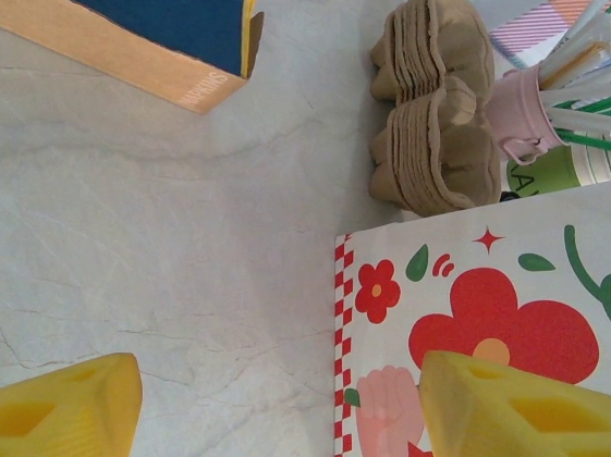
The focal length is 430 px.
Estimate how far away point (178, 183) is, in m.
0.28
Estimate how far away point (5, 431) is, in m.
0.07
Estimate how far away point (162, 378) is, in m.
0.25
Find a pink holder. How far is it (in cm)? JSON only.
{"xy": [525, 135], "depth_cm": 44.0}
